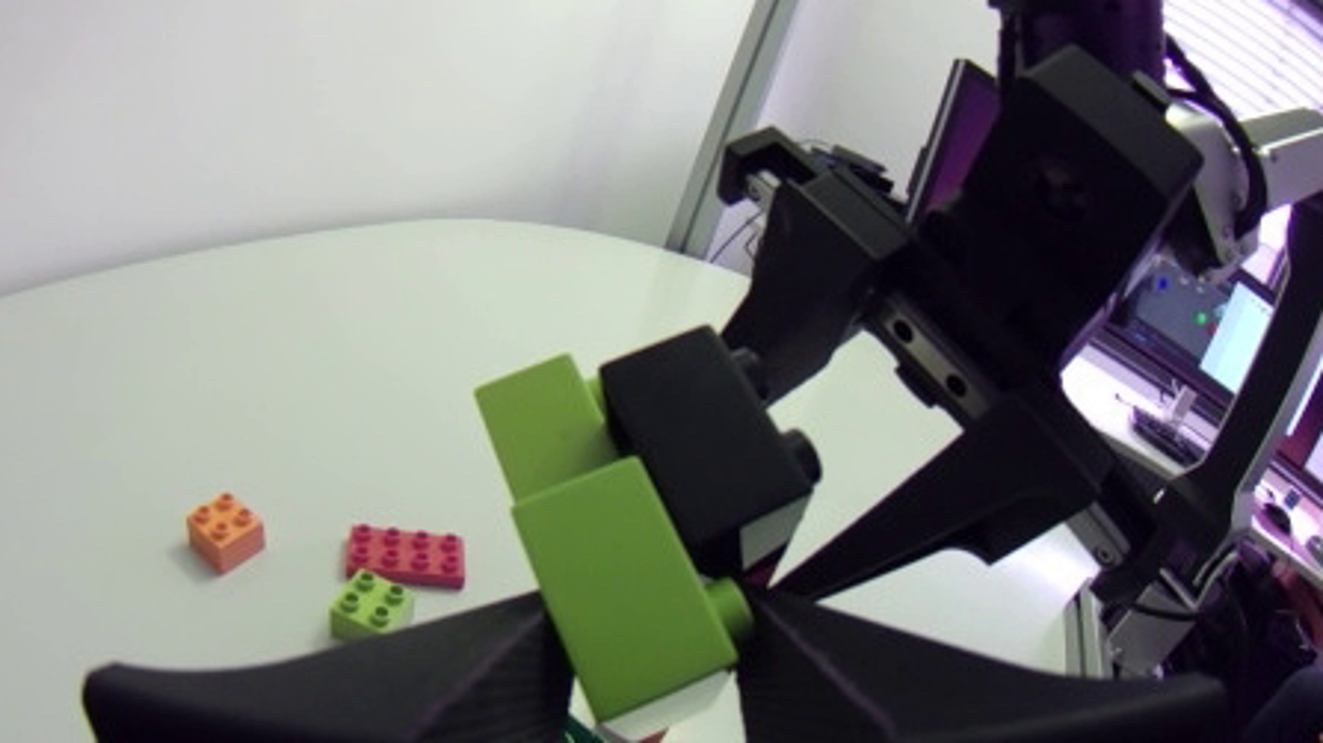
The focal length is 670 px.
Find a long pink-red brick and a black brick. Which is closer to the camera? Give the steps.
Long pink-red brick: at (404, 555), depth ≈ 33.0 cm
Black brick: at (705, 445), depth ≈ 9.9 cm
Comparison: 9.9 < 33.0
Closer: black brick
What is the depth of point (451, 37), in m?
0.721
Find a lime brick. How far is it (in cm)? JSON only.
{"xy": [620, 543], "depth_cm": 9.1}
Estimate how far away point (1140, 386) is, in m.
1.565
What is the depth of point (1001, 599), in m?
0.486
